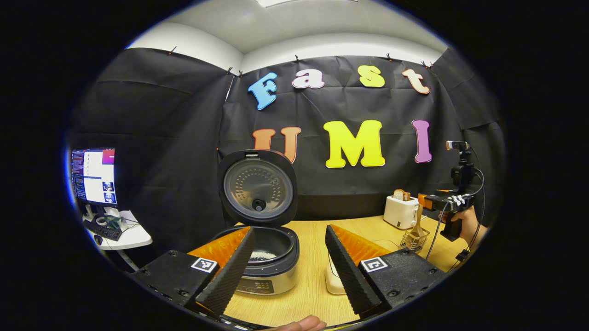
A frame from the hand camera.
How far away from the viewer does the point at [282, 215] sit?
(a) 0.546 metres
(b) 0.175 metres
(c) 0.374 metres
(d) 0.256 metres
c
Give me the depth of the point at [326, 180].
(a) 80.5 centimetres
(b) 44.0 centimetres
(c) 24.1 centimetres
a
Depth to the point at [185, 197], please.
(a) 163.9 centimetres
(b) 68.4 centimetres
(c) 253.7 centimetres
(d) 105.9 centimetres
b
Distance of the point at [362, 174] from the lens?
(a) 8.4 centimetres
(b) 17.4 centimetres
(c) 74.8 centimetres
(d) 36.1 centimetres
c
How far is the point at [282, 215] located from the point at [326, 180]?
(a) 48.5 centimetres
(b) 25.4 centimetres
a
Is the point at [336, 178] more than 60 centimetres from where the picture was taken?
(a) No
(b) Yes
b
